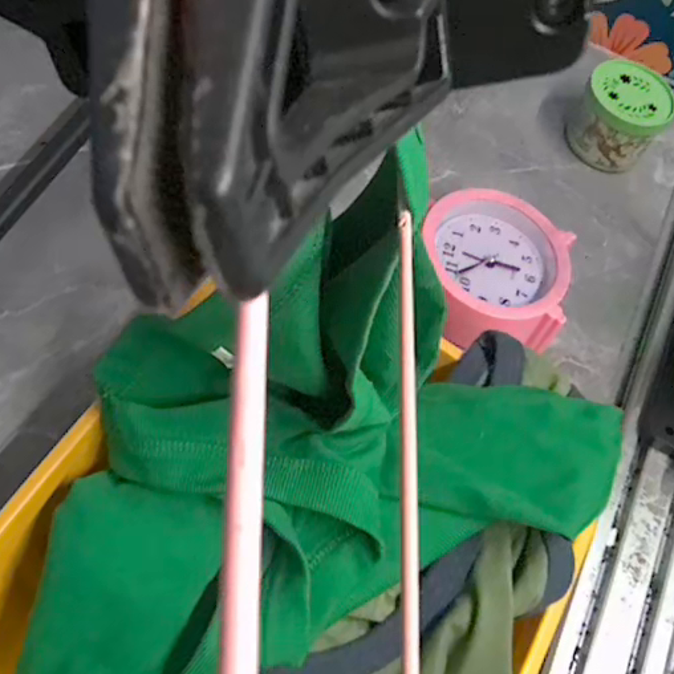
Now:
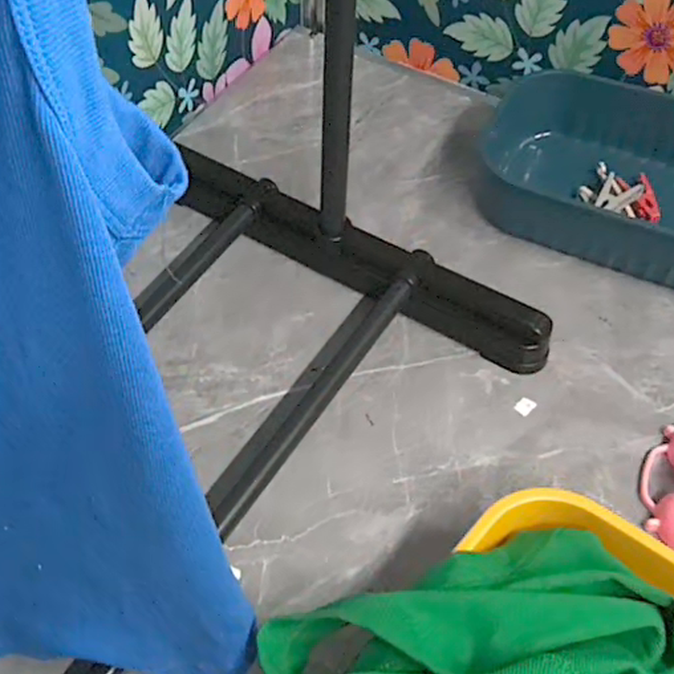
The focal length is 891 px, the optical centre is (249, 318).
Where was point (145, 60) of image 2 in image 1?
out of view
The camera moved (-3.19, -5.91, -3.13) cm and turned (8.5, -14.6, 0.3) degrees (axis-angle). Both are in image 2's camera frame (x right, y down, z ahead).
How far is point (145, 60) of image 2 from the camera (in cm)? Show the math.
Same point in image 1: out of view, so can't triangulate
Depth by eye ≈ 85.9 cm
